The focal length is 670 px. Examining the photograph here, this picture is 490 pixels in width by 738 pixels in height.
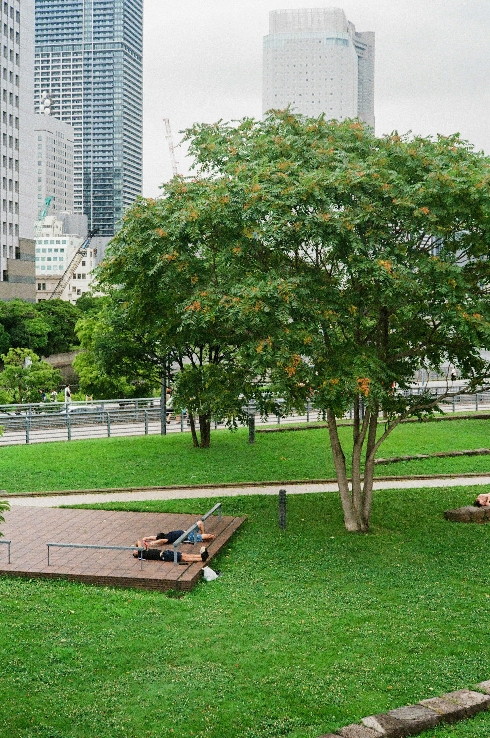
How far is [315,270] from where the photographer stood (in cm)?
1271

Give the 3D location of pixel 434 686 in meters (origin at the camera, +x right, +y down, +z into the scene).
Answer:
(2.27, 3.81, 8.10)

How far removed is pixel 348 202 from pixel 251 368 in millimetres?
4064

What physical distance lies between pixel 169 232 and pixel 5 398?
2825 centimetres

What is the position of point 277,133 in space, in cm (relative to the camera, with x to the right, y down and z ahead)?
(64, -464, 1329)

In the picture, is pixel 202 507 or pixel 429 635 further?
pixel 202 507

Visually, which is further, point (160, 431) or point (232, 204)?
point (160, 431)

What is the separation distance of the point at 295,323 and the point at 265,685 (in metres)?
5.64

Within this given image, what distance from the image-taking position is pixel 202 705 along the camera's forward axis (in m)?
7.67

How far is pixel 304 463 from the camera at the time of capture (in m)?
21.1

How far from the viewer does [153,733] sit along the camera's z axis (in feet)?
23.5

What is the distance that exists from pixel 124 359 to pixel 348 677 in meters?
16.7

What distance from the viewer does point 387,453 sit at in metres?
22.7

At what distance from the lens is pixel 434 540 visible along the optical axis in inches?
543

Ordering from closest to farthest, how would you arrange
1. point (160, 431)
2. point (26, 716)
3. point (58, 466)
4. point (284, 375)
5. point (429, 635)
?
point (26, 716) < point (429, 635) < point (284, 375) < point (58, 466) < point (160, 431)

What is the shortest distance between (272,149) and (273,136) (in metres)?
0.42

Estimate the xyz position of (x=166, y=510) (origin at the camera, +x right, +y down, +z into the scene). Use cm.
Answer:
(-180, 326, 1558)

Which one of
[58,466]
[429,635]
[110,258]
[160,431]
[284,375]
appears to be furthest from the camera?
[160,431]

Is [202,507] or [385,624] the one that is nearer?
[385,624]

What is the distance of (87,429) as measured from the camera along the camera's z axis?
96.8 ft

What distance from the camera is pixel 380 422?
29.3 metres

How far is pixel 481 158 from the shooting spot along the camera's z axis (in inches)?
465

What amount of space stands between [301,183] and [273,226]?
84cm
